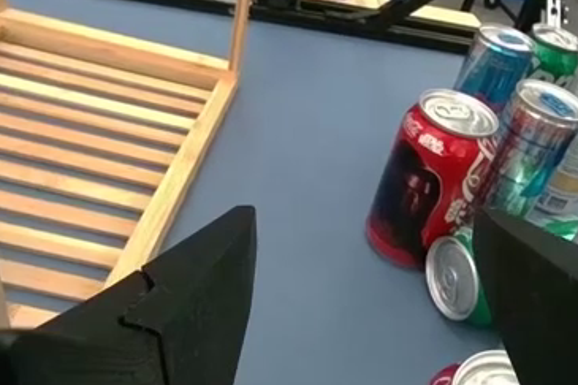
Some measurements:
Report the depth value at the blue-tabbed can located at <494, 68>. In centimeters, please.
41.8 centimeters
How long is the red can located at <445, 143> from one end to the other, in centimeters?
13.0 centimeters
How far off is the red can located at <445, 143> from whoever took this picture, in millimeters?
325 millimeters
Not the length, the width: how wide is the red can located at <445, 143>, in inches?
2.4 inches
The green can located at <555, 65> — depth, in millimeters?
482 millimeters
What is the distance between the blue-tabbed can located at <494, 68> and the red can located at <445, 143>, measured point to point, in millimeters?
128 millimeters
